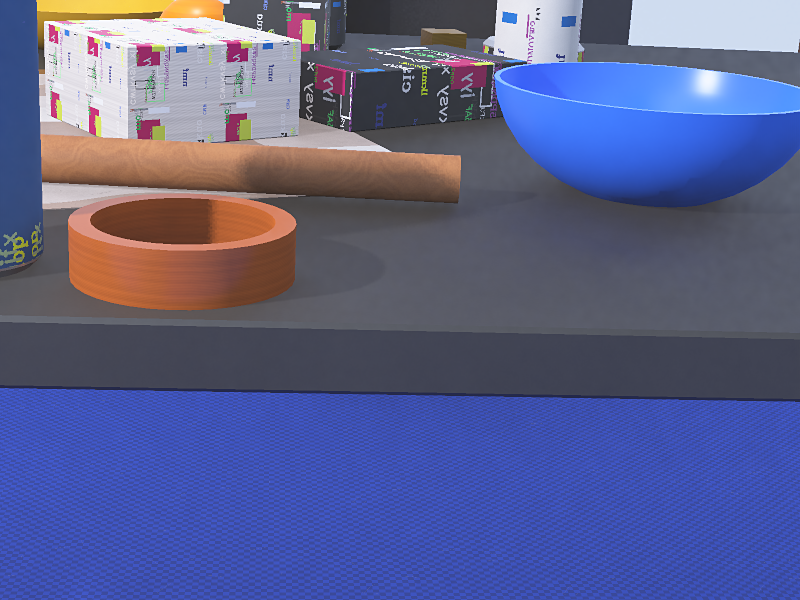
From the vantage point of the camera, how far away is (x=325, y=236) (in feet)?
2.093

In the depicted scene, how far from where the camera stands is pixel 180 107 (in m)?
0.808

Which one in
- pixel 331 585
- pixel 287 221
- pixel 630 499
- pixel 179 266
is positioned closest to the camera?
pixel 179 266

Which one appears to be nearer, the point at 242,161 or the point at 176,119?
the point at 242,161

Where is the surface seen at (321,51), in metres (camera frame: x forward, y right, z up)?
(0.963, -0.056, 0.177)

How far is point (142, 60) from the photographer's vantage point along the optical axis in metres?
0.785

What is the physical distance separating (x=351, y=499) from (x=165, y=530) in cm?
29.0

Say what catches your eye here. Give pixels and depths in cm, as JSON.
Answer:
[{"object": "bowl", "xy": [650, 139], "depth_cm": 67.4}]

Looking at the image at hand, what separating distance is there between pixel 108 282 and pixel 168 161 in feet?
0.585

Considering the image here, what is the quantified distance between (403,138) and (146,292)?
38.5cm

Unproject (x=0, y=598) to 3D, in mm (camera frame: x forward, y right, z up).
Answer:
(1725, -510, -381)

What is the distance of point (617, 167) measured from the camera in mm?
693

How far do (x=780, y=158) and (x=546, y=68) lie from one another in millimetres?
168

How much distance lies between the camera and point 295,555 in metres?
1.872

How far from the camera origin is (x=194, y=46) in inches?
31.61

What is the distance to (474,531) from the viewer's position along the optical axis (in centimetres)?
196.8

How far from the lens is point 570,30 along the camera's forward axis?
1.023 m

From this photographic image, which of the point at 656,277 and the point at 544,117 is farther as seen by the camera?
the point at 544,117
